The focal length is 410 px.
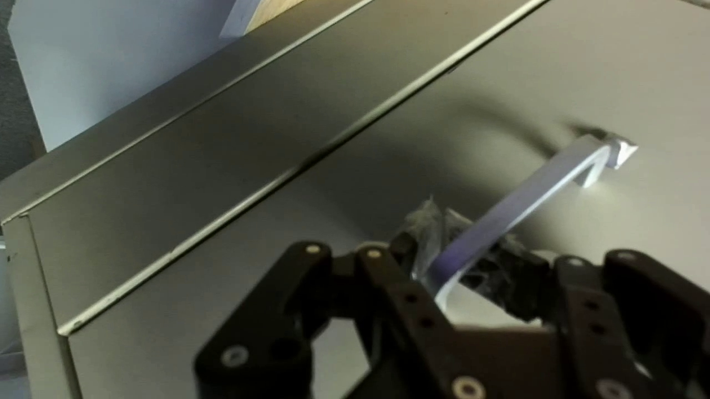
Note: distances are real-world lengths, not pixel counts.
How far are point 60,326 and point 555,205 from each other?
23.1cm

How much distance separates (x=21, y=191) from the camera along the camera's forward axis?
23.5 cm

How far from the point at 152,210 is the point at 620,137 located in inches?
9.25

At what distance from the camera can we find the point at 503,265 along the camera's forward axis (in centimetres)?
12.2

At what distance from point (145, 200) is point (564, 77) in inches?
9.25

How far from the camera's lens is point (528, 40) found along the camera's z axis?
9.40 inches

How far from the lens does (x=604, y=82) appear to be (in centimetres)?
21.3

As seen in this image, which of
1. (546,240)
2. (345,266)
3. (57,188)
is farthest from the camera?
(57,188)

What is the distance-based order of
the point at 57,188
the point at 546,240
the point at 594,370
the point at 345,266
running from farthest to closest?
1. the point at 57,188
2. the point at 546,240
3. the point at 345,266
4. the point at 594,370

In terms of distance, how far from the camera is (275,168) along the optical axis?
0.22m

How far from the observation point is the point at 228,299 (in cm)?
18.4

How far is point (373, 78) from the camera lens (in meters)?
0.24

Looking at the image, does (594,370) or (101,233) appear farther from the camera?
(101,233)

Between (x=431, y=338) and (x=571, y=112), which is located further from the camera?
(x=571, y=112)

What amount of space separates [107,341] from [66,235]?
0.223 feet

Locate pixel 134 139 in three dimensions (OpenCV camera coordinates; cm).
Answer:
(-13.4, -3.6, 24.5)

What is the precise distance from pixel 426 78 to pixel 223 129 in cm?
12.2

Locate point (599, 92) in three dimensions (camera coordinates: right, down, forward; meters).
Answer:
(0.125, -0.056, 0.210)

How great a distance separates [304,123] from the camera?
0.758 feet

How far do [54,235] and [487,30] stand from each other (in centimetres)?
27.0

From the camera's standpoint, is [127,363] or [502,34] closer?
[127,363]

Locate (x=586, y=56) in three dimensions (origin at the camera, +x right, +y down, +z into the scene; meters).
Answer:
(0.126, -0.079, 0.224)

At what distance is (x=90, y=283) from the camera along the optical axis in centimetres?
19.6
